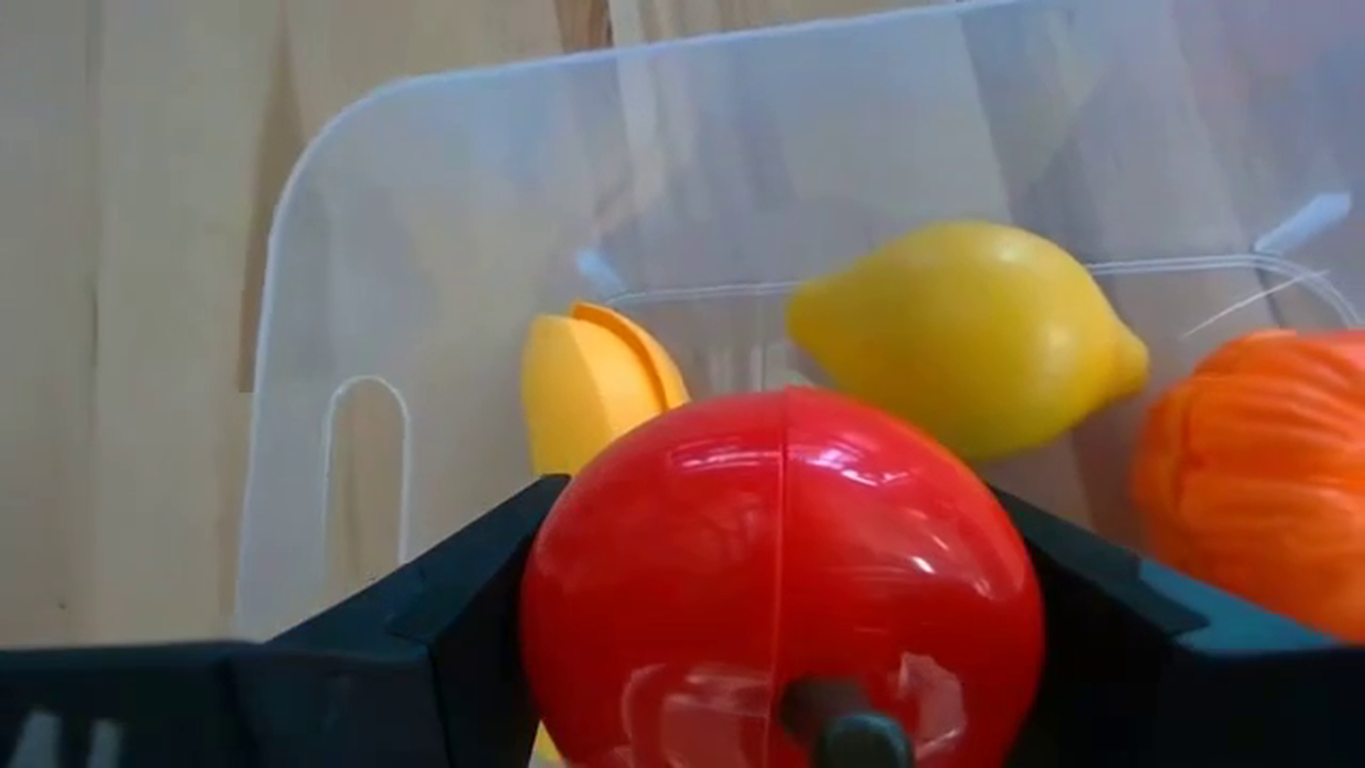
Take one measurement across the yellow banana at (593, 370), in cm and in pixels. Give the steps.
True size ≈ 2.9 cm
Edge pixels: (526, 414), (648, 335)
Size in pixels = √((648 - 526)² + (414 - 335)²) = 145 px
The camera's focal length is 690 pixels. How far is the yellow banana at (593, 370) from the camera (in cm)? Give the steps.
Distance from the camera = focal length · true size / size in pixels = 690 · 2.9 / 145 = 13.8 cm
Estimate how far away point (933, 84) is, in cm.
16.0
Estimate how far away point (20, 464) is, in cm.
21.0
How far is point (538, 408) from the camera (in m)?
0.14
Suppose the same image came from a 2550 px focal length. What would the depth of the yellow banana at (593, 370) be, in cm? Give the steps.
Distance from the camera = focal length · true size / size in pixels = 2550 · 2.9 / 145 = 51.0 cm
